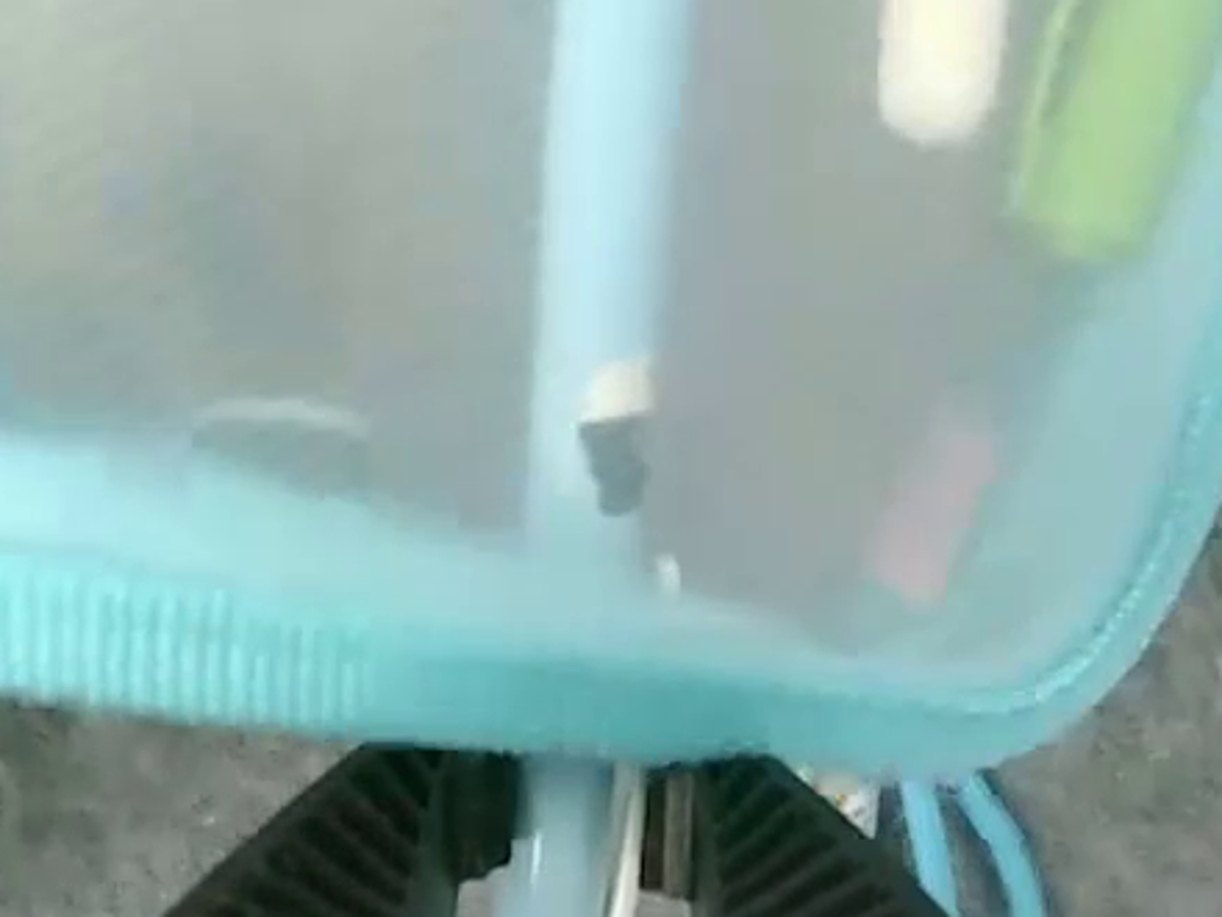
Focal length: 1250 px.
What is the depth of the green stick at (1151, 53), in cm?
14.2
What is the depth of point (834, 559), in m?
0.171
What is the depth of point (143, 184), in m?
0.153
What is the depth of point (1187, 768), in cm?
20.3
